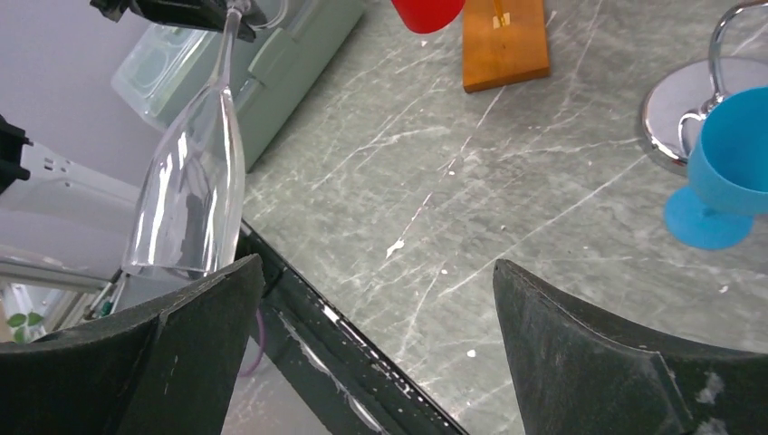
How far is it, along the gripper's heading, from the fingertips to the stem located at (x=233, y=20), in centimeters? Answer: 20.8
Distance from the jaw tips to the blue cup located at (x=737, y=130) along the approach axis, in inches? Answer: 6.9
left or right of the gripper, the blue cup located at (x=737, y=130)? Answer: right
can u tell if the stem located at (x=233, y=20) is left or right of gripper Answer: left
